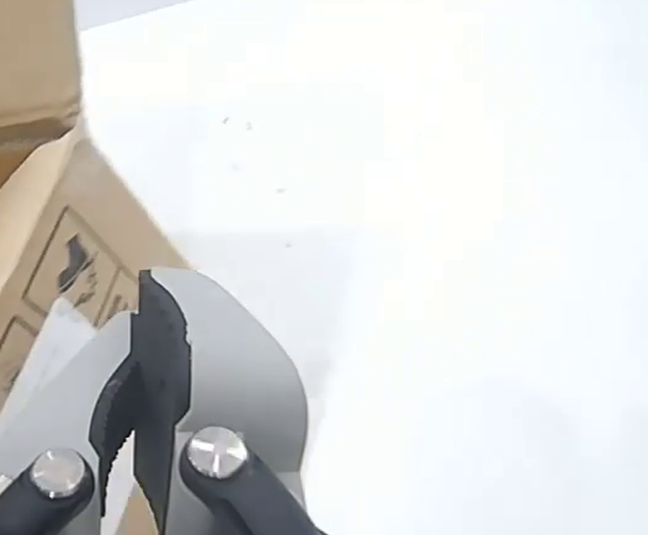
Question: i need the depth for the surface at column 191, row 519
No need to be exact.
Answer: About 8 cm

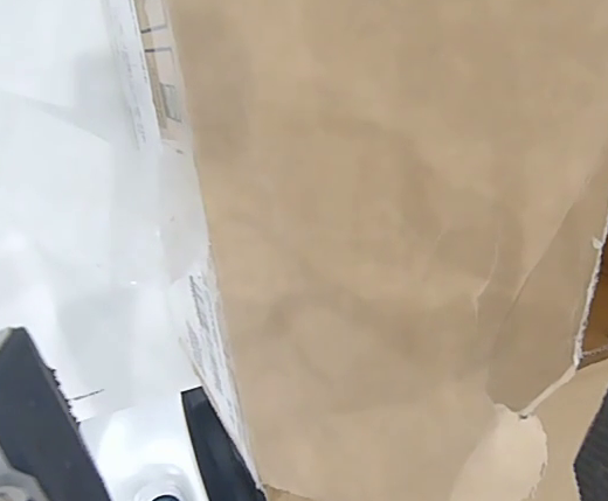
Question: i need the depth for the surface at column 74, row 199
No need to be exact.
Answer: About 33 cm

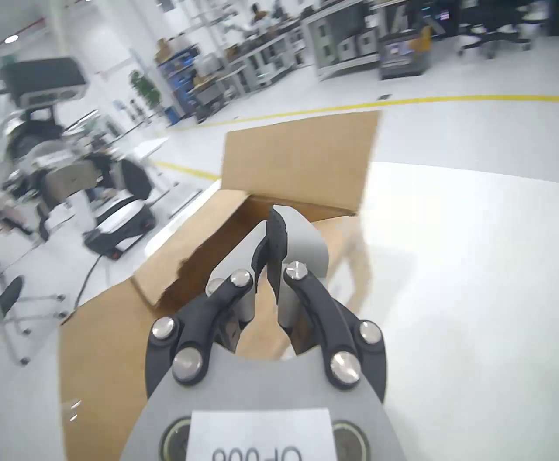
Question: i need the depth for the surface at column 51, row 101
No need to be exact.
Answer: About 19 cm

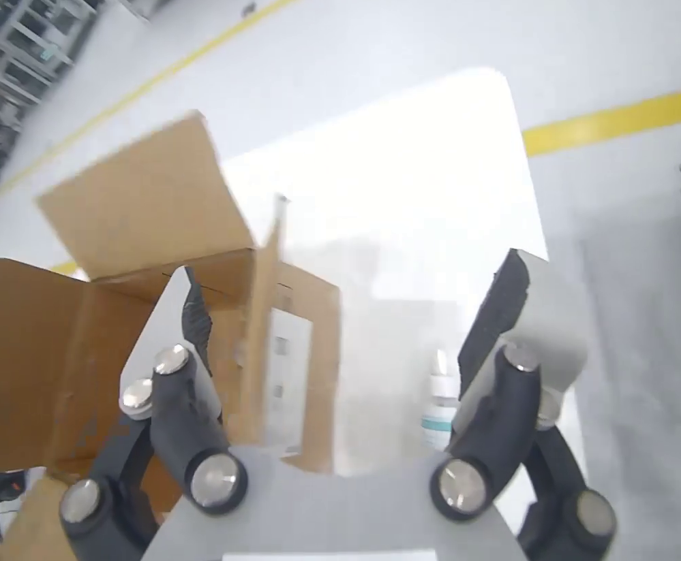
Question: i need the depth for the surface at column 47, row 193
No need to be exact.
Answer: About 37 cm

